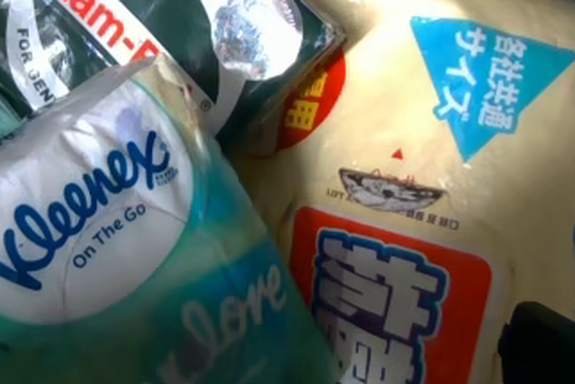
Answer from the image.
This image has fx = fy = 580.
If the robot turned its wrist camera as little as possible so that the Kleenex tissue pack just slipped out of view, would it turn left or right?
Right.
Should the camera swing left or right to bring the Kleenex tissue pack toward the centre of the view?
Left.
